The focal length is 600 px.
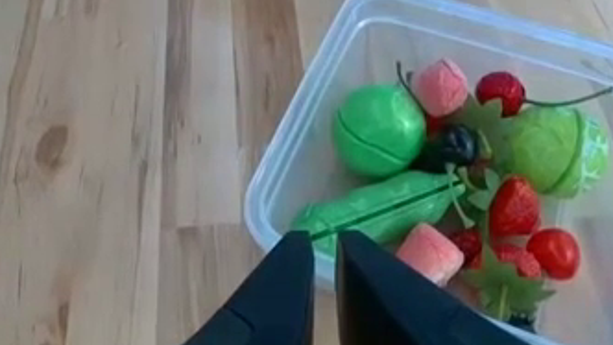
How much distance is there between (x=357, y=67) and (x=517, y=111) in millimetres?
103

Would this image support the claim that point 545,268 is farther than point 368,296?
Yes

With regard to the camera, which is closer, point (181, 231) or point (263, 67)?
point (181, 231)

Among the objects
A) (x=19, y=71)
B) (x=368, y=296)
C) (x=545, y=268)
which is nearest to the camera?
(x=368, y=296)

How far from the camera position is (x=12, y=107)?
39.4 cm

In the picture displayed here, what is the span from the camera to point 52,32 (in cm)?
43.3

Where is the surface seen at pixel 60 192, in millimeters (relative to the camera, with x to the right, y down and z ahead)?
(-153, 13, 361)

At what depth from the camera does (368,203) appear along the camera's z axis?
328 mm

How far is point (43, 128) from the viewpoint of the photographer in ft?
1.265

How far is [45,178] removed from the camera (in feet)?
1.200

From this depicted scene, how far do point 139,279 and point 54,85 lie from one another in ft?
0.535

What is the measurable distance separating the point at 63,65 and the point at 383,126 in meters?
0.235

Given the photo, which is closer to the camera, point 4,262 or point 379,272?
point 379,272

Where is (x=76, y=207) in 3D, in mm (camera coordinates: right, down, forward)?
(-140, 21, 356)

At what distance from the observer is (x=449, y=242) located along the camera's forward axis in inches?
12.47

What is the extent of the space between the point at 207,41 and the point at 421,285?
14.94 inches

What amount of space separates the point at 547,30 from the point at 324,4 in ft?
0.576

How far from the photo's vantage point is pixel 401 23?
0.382 m

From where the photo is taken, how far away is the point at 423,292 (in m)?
0.081

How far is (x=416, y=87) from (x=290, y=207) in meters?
0.102

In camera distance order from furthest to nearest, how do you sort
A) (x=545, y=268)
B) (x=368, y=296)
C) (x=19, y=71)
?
(x=19, y=71) > (x=545, y=268) > (x=368, y=296)

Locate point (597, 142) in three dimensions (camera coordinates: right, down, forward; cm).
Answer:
(16.0, -1.7, 34.1)

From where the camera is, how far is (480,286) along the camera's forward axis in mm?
318
